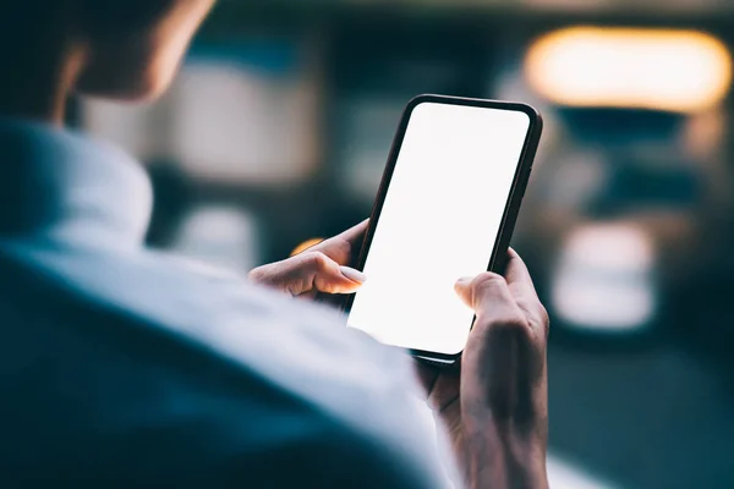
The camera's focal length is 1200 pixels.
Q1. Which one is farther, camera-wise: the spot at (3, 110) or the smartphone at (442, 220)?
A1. the smartphone at (442, 220)

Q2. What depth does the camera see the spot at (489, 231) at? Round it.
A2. about 62 cm

